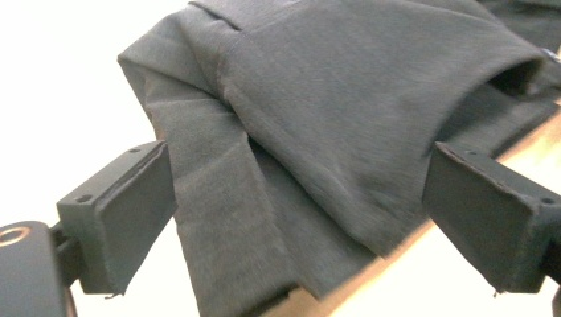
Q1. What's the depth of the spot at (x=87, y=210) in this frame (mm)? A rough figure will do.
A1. Approximately 63 mm

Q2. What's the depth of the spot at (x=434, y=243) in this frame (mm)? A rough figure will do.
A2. Approximately 160 mm

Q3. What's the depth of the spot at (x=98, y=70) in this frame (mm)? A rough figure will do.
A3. Approximately 217 mm

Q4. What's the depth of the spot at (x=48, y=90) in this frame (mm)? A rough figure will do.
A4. Approximately 205 mm

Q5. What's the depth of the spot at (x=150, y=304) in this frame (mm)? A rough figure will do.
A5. Approximately 141 mm

